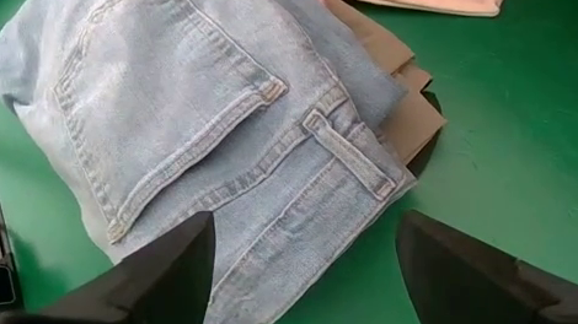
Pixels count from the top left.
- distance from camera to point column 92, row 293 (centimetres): 6.0
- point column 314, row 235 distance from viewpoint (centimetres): 23.8
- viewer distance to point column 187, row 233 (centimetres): 8.6
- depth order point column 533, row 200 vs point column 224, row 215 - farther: point column 533, row 200
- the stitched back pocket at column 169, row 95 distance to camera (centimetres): 26.6
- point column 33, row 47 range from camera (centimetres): 34.4
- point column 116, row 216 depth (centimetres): 25.8
